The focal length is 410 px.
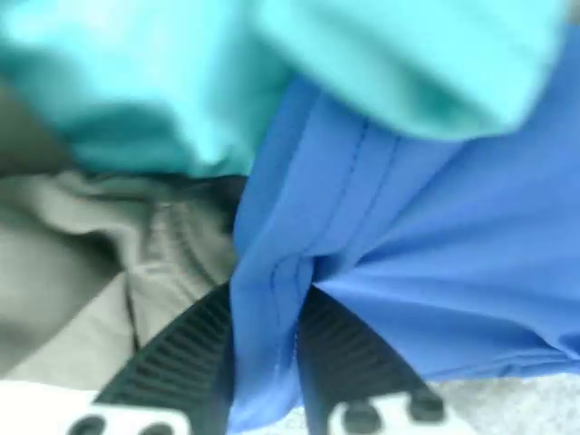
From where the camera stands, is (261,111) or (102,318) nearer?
(261,111)

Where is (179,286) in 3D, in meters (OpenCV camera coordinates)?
(-0.033, 0.020, 0.122)

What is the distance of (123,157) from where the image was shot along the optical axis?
4.54 inches

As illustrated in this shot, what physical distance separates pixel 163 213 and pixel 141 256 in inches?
0.50

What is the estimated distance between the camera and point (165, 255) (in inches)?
4.45

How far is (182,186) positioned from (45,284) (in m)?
0.046

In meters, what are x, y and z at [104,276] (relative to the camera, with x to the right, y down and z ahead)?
(-0.051, 0.016, 0.114)

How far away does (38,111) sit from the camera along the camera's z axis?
0.332 ft

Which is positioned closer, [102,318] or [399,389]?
[399,389]

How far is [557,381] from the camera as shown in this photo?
223mm

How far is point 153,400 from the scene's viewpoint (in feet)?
0.270

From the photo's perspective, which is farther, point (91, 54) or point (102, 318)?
point (102, 318)

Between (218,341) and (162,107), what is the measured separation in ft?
0.200

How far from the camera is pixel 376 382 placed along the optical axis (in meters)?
0.086

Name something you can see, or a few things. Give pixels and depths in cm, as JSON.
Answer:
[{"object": "grey cloth", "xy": [91, 263], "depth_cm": 10.2}]

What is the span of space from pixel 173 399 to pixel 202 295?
0.045 m

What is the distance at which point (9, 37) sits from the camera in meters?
0.090

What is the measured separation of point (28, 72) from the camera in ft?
0.316
